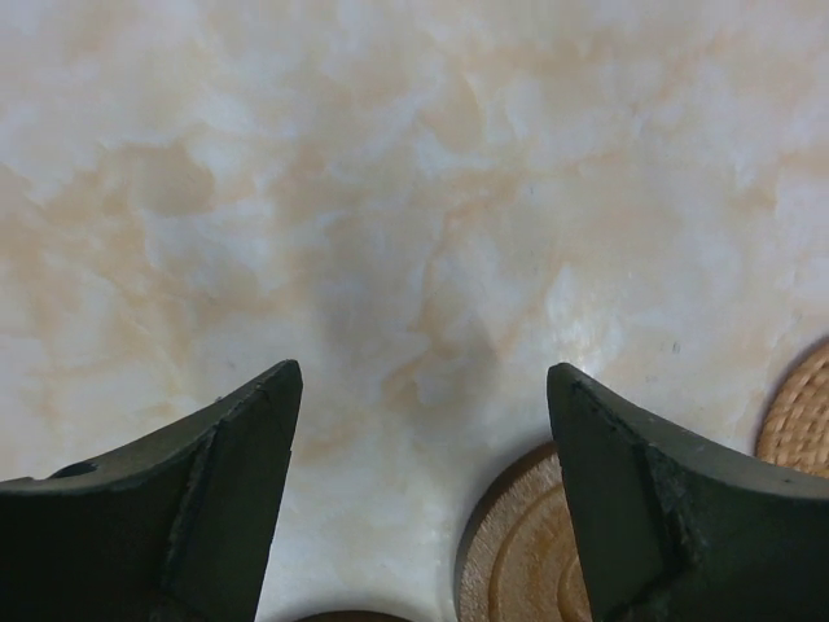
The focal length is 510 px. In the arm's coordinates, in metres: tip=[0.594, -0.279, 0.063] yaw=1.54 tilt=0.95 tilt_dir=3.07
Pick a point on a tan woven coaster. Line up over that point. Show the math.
Tan woven coaster: pixel (793, 441)
Going straight down, the gripper lands at: (420, 373)
Offset right in the picture: about 0.137 m
Offset up in the picture: about -0.025 m
Picture right, in the arm's axes = (cos(yaw), sin(yaw)) = (cos(1.54), sin(1.54)) = (0.031, 1.000)
Picture up, in the arm's axes = (-sin(yaw), cos(yaw)) = (-1.000, 0.031)
Move = offset right * picture right + offset up * picture up = 0.137 * (0.031, 1.000) + (-0.025) * (-1.000, 0.031) = (0.029, 0.136) m
New position = tip + move = (0.594, -0.279) + (0.029, 0.136) = (0.623, -0.143) m
Length of the move = sqrt(0.029^2 + 0.136^2) = 0.139 m
Lined up before the move (within 0.02 m)? 0.139 >= 0.02, so no
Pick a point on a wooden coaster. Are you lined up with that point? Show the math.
Wooden coaster: pixel (516, 569)
Going straight down, the gripper lands at: (420, 373)
Offset right in the picture: about 0.032 m
Offset up in the picture: about -0.066 m
Picture right, in the arm's axes = (cos(yaw), sin(yaw)) = (cos(1.54), sin(1.54)) = (0.031, 1.000)
Picture up, in the arm's axes = (-sin(yaw), cos(yaw)) = (-1.000, 0.031)
Move = offset right * picture right + offset up * picture up = 0.032 * (0.031, 1.000) + (-0.066) * (-1.000, 0.031) = (0.067, 0.030) m
New position = tip + move = (0.594, -0.279) + (0.067, 0.030) = (0.661, -0.249) m
Length of the move = sqrt(0.067^2 + 0.030^2) = 0.073 m
Lined up (within 0.02 m)? 0.073 >= 0.02, so no
